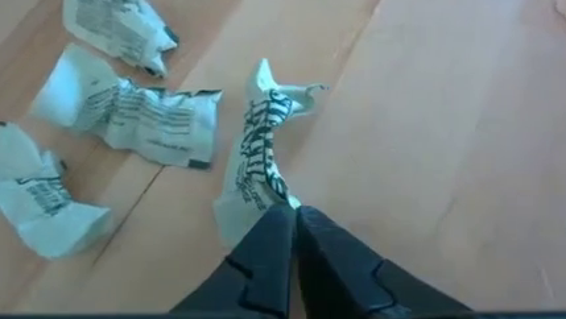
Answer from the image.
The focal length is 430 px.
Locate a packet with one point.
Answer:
[271, 106]
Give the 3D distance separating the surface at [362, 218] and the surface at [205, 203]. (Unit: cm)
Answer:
4
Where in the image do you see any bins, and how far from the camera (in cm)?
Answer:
not in frame
